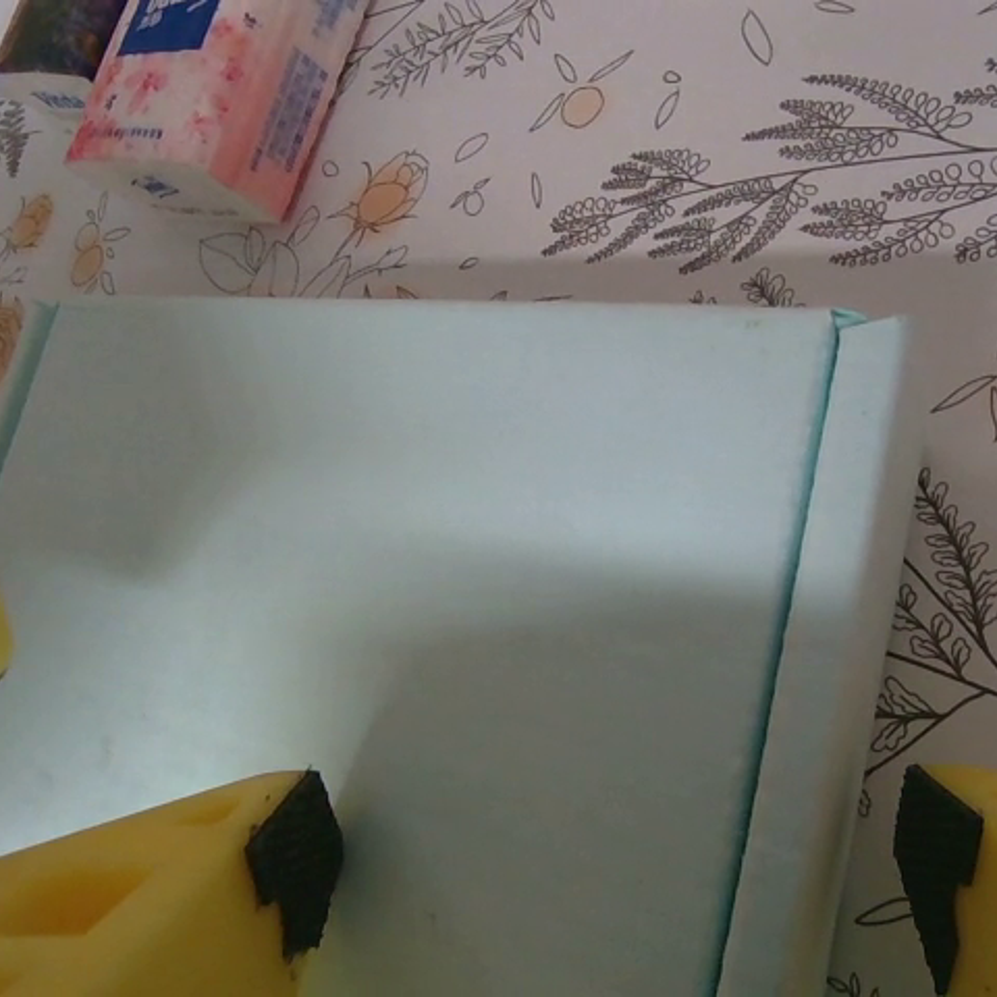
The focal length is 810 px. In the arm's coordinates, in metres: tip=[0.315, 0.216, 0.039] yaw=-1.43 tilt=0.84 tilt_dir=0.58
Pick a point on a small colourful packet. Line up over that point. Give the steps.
Small colourful packet: at (212, 92)
Where the gripper would land: (618, 807)
Error right in the image ≈ -0.087 m
Error up in the image ≈ 0.137 m
Image right, in the arm's axes = (cos(yaw), sin(yaw)) = (cos(-1.43), sin(-1.43)) = (0.140, -0.990)
Image up, in the arm's axes = (-sin(yaw), cos(yaw)) = (0.990, 0.140)
Move = error right * image right + error up * image up = -0.087 * (0.140, -0.990) + 0.137 * (0.990, 0.140) = (0.123, 0.105) m
New position = tip + move = (0.315, 0.216) + (0.123, 0.105) = (0.438, 0.321) m
Distance to move = sqrt(0.123^2 + 0.105^2) = 0.162 m
Lined up before moving (within 0.02 m)? 0.162 >= 0.02, so no
